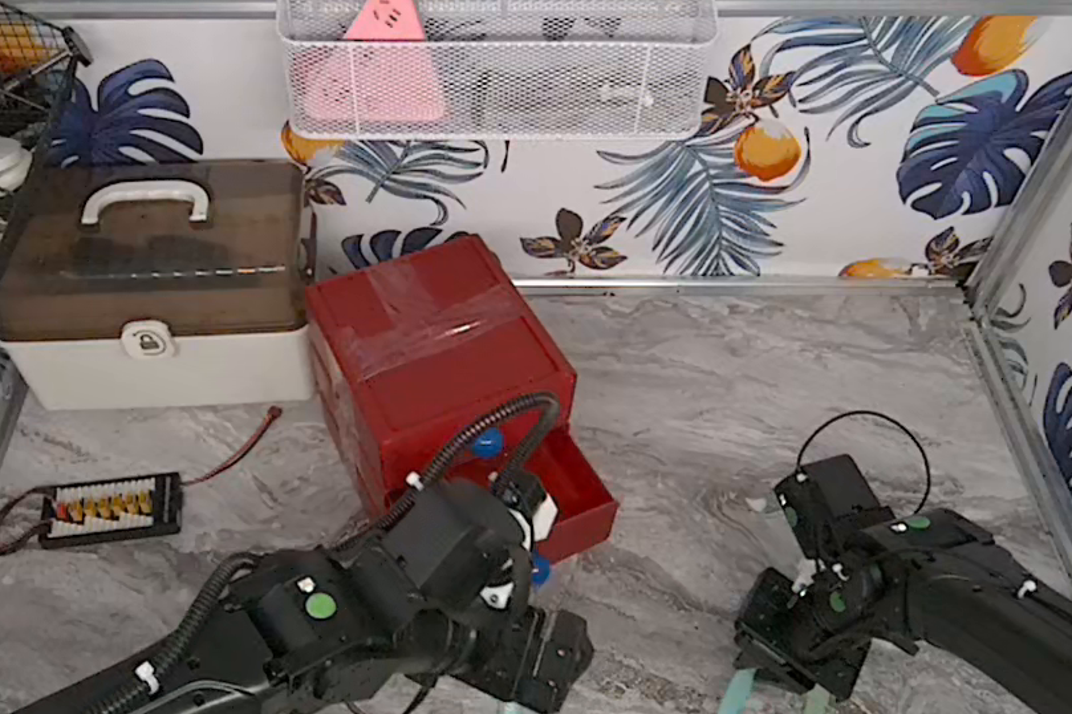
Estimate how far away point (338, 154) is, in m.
1.137
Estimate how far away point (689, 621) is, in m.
0.959
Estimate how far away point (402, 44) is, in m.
0.941
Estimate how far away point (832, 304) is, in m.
1.226
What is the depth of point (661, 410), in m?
1.128
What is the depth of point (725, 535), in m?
1.018
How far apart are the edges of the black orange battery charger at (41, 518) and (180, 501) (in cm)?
14.2
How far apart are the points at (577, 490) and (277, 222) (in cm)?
39.9
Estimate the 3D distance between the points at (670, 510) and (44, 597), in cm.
63.9
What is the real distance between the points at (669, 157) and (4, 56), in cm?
71.1
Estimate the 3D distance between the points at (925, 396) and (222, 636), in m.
0.921
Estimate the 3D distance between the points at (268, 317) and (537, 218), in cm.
37.7
